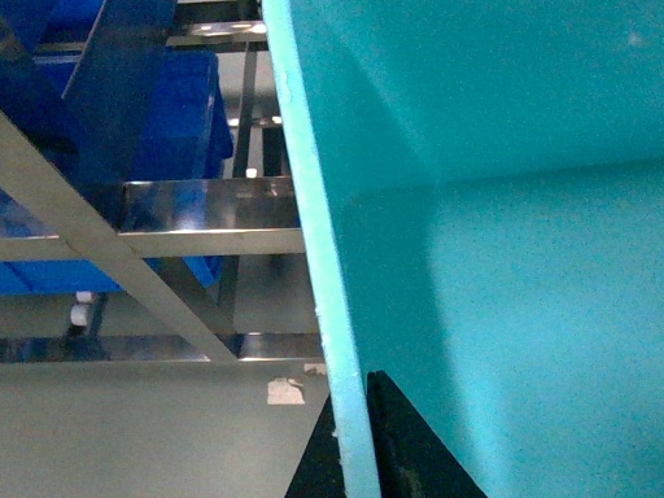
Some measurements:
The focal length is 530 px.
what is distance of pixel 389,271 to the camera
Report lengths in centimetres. 16.6 centimetres
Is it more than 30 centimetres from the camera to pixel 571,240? no
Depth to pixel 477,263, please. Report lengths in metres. 0.167 metres
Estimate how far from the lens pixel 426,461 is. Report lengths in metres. 0.073 metres
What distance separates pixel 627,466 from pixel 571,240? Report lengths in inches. 2.7 inches
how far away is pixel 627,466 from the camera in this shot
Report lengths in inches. 5.9 inches
